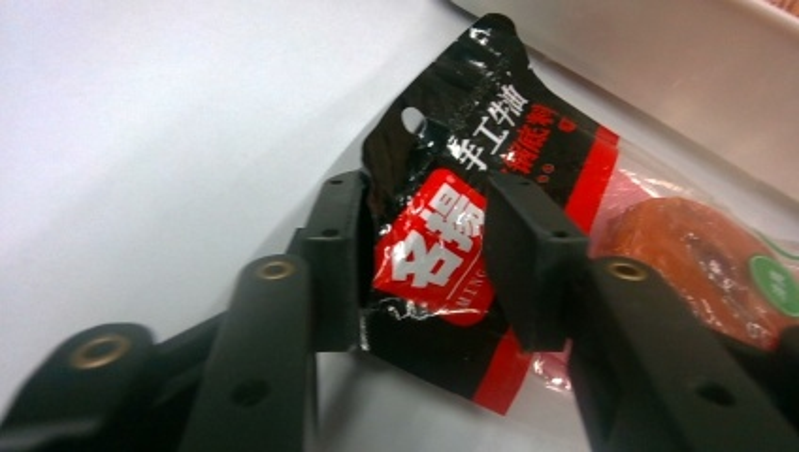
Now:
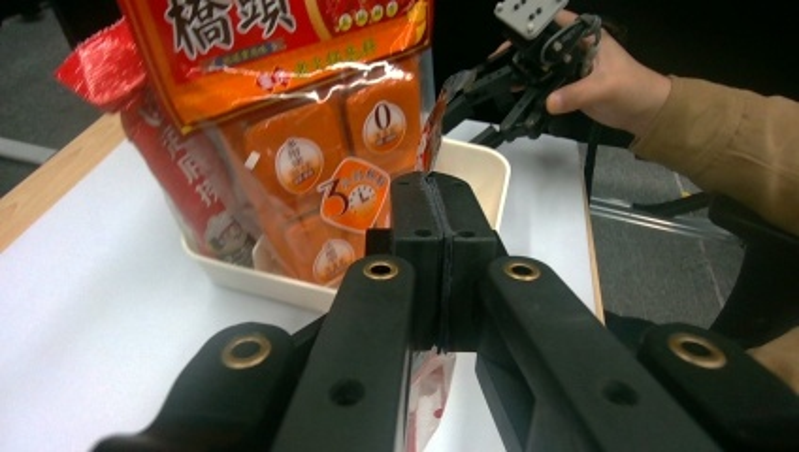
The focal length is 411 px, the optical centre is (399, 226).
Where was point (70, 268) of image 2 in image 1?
out of view
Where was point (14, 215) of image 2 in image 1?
out of view
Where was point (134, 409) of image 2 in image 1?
[272, 164]
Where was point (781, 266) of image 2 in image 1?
out of view
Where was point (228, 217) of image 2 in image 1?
out of view
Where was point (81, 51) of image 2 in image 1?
out of view
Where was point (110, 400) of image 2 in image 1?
[221, 127]
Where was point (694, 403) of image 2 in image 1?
on the gripper
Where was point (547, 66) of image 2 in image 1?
out of view
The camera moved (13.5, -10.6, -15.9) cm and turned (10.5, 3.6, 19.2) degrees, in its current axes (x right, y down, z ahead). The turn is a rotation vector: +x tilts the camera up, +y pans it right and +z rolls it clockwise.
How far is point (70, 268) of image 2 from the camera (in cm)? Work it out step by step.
Same point in image 1: out of view, so can't triangulate
Depth ≈ 34.3 cm
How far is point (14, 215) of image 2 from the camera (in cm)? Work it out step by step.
Same point in image 1: out of view, so can't triangulate
Depth ≈ 39.5 cm
